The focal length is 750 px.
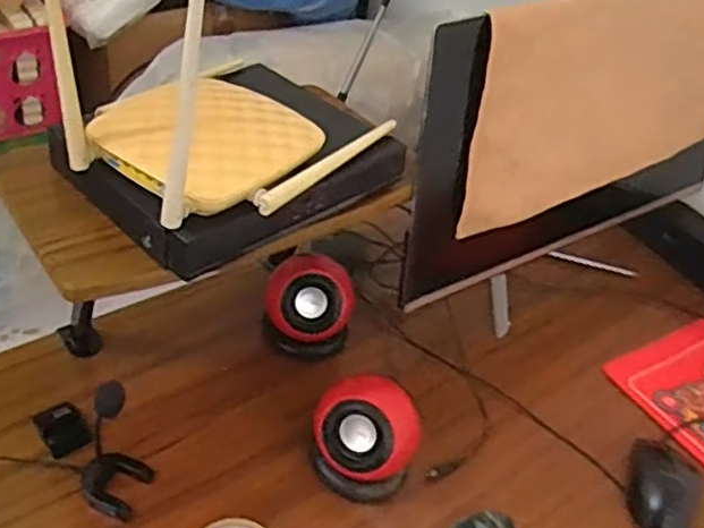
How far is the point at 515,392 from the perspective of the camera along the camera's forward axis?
0.89m

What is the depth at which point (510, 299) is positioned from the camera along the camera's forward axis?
1.03 metres

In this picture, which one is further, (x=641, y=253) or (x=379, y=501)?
(x=641, y=253)

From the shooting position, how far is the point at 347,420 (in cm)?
70.8

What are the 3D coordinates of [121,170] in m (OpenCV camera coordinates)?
(-0.194, -0.079, 0.610)

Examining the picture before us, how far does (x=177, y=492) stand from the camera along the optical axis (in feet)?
2.36

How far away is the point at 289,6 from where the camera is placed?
1245mm

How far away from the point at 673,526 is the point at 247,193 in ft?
1.75

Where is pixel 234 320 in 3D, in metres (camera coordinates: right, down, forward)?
(-0.144, 0.068, 0.899)

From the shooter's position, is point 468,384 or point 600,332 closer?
point 468,384

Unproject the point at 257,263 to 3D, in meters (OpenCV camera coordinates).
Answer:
(-0.123, -0.001, 0.966)

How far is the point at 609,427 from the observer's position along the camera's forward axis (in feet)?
2.87

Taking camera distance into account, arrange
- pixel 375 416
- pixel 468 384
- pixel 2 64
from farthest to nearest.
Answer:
pixel 2 64, pixel 468 384, pixel 375 416

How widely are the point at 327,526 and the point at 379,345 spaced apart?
0.799 ft

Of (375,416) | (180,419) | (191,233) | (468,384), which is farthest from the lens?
(468,384)

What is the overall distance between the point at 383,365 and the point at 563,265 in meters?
0.39

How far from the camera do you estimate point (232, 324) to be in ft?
2.93

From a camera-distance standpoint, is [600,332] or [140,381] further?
[600,332]

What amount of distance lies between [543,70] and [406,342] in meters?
0.34

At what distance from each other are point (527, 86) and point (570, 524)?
43.4 centimetres

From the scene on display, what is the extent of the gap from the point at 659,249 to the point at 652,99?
268 millimetres

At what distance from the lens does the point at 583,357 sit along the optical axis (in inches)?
37.85

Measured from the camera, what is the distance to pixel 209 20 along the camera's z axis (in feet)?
4.12
